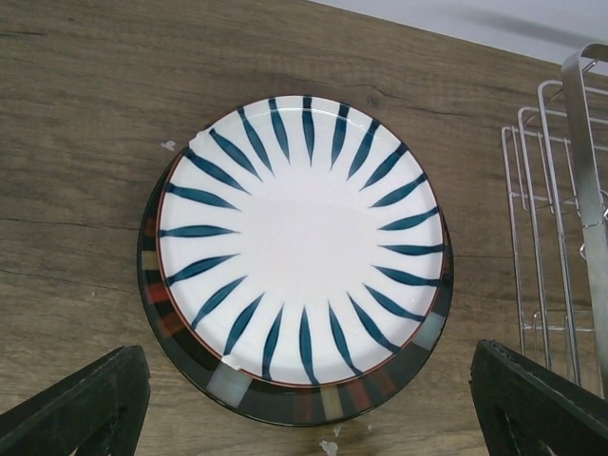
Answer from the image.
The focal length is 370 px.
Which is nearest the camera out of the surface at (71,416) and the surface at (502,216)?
The surface at (71,416)
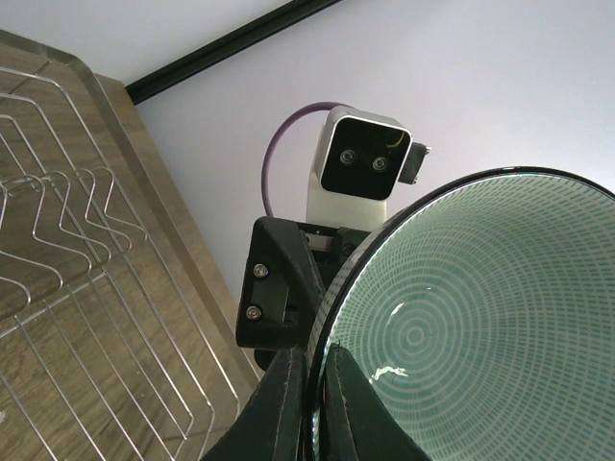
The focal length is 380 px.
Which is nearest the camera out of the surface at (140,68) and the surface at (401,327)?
The surface at (401,327)
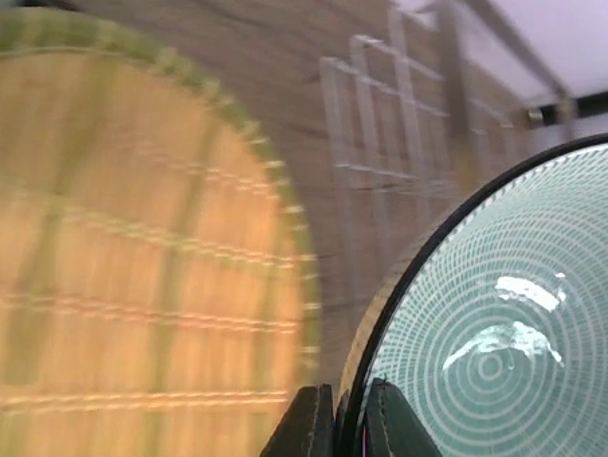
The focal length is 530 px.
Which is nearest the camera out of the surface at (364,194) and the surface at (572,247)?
The surface at (572,247)
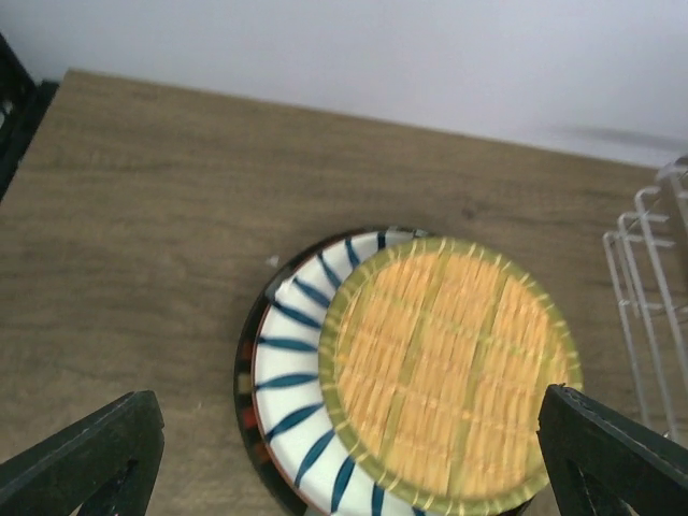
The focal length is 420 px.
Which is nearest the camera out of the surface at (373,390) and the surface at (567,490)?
The surface at (567,490)
